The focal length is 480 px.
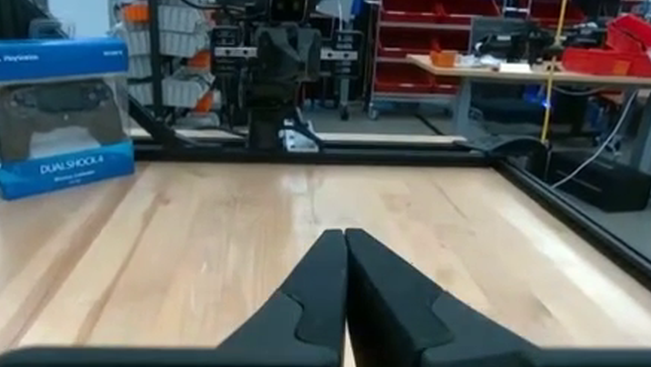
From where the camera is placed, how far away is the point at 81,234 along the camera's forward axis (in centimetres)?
48.6

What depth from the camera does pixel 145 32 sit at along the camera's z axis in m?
2.481

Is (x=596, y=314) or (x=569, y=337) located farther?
(x=596, y=314)

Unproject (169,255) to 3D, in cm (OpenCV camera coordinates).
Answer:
(-15.3, 7.0, 46.1)

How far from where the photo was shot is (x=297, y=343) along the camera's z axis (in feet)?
0.194

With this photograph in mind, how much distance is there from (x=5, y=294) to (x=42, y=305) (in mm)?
39

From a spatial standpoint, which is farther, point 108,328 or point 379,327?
point 108,328

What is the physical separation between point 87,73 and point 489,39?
248.5 centimetres

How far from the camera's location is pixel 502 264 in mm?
489

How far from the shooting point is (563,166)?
305.3 cm

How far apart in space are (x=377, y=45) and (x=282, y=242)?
378.0 cm

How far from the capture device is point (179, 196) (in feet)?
1.957

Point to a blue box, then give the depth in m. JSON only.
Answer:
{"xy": [52, 115], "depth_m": 0.568}

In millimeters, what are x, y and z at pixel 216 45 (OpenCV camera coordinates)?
(-128, -161, 549)

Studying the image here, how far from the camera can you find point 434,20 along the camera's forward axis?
3962mm

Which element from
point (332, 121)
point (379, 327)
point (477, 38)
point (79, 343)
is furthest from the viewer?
point (332, 121)

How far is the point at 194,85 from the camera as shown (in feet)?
9.005
